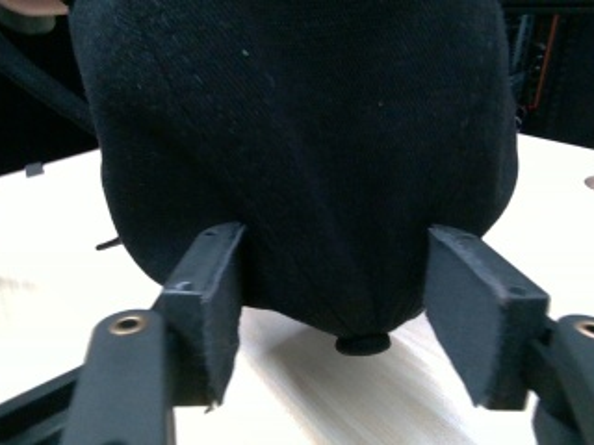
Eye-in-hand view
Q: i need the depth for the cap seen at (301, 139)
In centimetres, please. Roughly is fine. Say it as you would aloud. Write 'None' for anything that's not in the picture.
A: eleven centimetres
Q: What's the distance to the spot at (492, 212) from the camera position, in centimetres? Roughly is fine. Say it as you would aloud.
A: twelve centimetres
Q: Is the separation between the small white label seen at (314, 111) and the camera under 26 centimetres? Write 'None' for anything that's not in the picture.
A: None
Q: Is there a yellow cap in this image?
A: no
